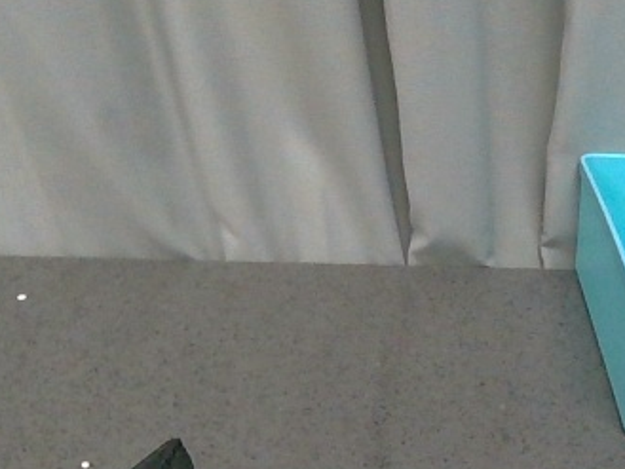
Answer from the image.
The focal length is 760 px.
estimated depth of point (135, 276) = 0.676 m
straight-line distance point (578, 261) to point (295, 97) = 0.269 m
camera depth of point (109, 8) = 0.615 m
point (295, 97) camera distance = 0.623 m
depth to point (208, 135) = 0.641 m
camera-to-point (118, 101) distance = 0.645 m
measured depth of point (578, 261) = 0.623 m
